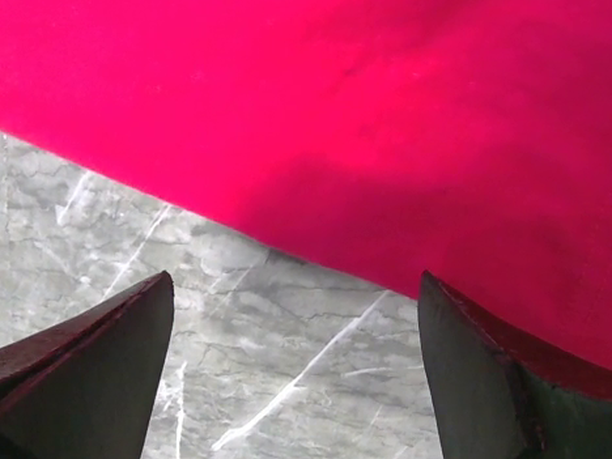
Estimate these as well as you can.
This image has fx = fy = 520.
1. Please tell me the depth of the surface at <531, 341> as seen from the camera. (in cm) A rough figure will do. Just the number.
9
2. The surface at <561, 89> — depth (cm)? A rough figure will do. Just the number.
13
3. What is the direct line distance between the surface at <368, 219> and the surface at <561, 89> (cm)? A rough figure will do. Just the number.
6
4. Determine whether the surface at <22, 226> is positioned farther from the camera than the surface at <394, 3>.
Yes.
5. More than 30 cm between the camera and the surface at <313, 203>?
No.
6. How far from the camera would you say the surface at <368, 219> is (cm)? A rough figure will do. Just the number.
16
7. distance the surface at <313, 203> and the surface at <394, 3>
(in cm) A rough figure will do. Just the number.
6
